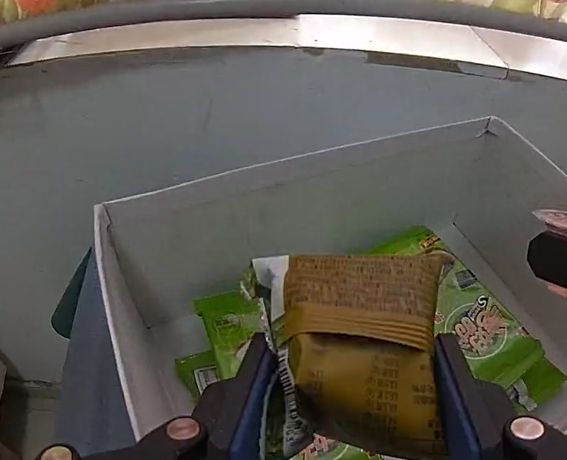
For the log: distance between the spot at (107, 348) and the spot at (140, 357) in cm? A rough figure will do. -> 9
Taking depth into account, what's the distance between the spot at (159, 73) and the mustard-brown snack packet at pixel (364, 345) in cm? A rough figure will do. -> 33
Distance between the spot at (363, 285) and the spot at (487, 329) please
Answer in cm. A rough figure will do. -> 20
Between the spot at (149, 151) and the spot at (448, 249), what's the distance in cm? A rough figure will do. -> 29
Between the spot at (140, 357) and the mustard-brown snack packet at pixel (364, 345), which is at greater depth? -> spot at (140, 357)
From this vantage point, how far off is the spot at (487, 329) in cm? A rough figure will do. -> 27
What's the depth to the spot at (448, 249) in cm? A rough figure will do. -> 33
Which object lies further away from the lens, the spot at (363, 285) or the spot at (159, 73)? -> spot at (159, 73)
